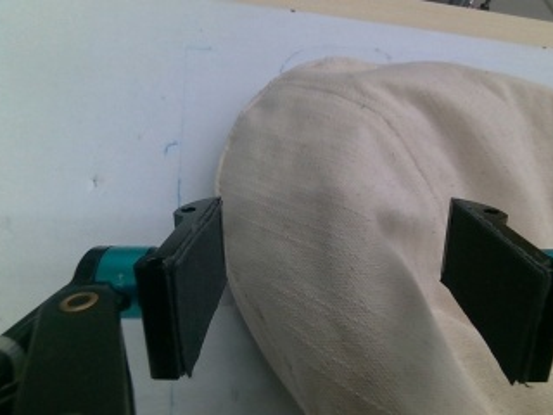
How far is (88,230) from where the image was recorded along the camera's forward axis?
145 millimetres

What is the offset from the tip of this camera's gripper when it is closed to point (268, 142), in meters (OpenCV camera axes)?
(-0.019, -0.030, 0.017)

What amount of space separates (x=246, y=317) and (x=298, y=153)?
0.054m

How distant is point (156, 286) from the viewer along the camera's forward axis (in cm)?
6.8

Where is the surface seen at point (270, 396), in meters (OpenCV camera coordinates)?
(-0.002, 0.063, 0.125)

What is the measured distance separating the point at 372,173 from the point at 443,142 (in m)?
0.049

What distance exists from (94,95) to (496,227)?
6.85 inches

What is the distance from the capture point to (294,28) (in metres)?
0.232

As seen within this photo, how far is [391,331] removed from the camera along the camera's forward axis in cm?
8.7

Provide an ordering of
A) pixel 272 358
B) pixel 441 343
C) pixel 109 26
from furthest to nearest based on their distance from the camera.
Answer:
pixel 109 26, pixel 272 358, pixel 441 343

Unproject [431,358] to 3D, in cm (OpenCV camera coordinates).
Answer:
(3.7, 3.6, 8.6)

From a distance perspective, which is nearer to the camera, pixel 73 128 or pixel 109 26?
pixel 73 128

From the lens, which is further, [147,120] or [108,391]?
[147,120]

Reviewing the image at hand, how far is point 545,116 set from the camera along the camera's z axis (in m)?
0.157

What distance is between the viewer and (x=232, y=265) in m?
0.108

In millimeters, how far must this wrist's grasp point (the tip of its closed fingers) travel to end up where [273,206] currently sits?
19

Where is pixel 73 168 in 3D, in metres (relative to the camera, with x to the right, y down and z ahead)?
(-0.082, -0.016, 0.157)

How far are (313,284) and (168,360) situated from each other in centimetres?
4.1

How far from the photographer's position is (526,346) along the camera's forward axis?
0.228ft

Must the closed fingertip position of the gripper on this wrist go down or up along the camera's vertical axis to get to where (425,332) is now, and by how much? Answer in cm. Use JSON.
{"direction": "down", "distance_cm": 2.3}

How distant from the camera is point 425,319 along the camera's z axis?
9.0 centimetres

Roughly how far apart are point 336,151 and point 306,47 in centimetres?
13.6

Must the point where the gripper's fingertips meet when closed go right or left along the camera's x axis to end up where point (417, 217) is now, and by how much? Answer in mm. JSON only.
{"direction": "right", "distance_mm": 20}

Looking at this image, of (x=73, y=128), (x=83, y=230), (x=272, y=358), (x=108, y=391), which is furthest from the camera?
(x=73, y=128)

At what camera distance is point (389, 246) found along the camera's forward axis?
9.8cm

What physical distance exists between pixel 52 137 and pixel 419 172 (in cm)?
14.8

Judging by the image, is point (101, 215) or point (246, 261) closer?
point (246, 261)
